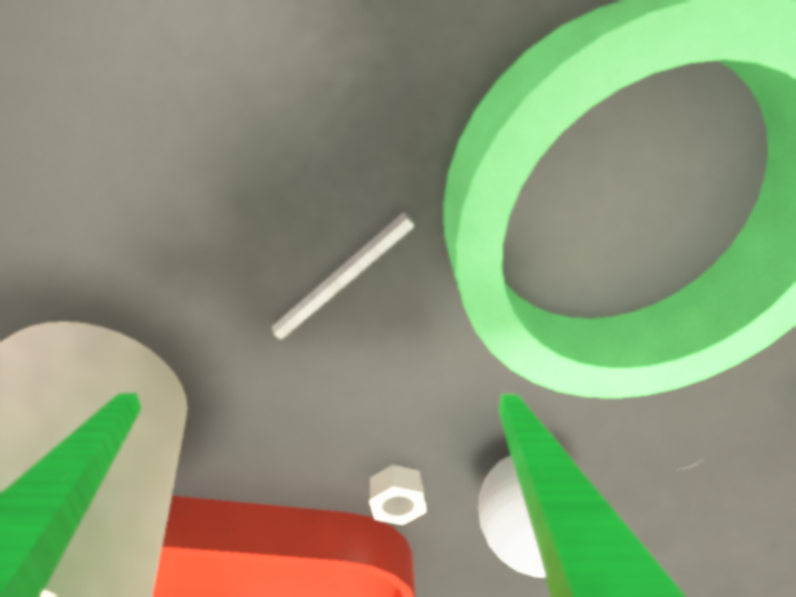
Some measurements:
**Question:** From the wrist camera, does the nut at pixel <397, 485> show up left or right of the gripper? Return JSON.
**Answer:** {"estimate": "right"}

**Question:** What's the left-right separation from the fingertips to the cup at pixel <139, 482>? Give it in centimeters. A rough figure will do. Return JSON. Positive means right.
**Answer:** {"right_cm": -5}

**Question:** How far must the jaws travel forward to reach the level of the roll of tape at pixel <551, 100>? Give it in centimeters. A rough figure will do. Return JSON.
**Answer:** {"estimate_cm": 2}

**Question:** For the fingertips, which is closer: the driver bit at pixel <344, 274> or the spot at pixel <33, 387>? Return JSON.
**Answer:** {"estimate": "driver bit at pixel <344, 274>"}

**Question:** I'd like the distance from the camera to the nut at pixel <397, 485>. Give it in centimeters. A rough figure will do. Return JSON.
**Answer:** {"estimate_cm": 18}

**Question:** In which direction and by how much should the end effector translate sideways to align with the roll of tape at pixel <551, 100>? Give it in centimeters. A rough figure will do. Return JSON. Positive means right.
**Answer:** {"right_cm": 5}

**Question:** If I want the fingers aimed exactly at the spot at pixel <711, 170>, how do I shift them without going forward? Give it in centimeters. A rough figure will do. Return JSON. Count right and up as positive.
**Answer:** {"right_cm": 10, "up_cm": 3}

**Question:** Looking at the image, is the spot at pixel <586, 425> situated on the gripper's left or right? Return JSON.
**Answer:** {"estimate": "right"}

